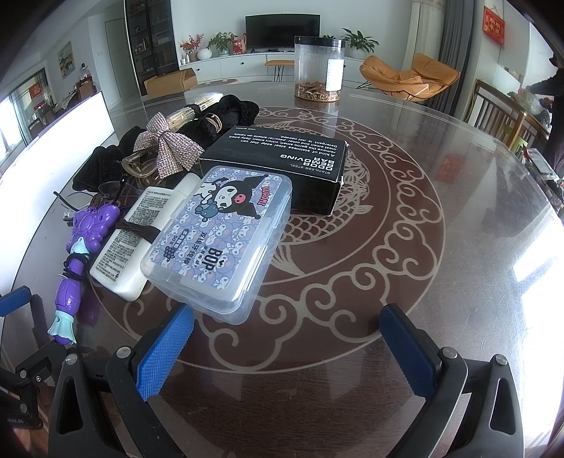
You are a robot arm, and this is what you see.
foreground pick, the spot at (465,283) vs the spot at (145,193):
spot at (465,283)
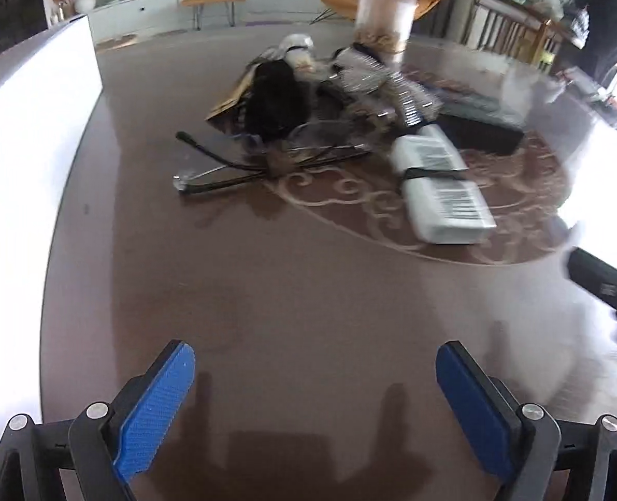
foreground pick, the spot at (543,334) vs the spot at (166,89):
spot at (543,334)
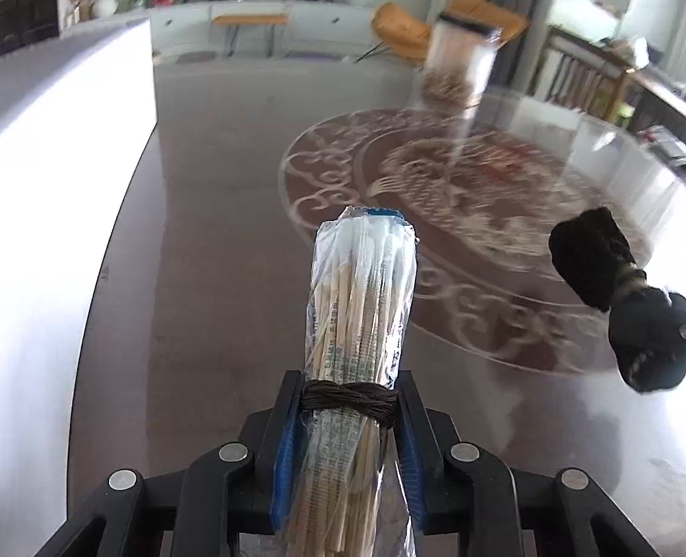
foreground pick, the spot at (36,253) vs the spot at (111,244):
spot at (36,253)
